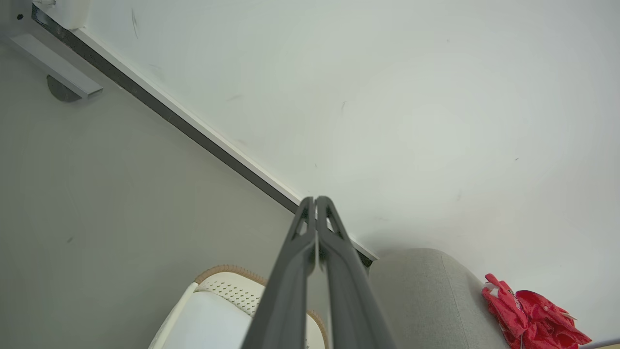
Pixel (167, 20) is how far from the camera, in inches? Around 19.7 inches.
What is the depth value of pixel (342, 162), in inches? Around 26.2 inches.
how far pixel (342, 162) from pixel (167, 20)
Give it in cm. Around 52.5 centimetres.
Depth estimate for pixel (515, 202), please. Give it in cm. Around 66.1 centimetres.
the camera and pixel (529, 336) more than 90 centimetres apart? No.
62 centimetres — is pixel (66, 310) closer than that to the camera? Yes.
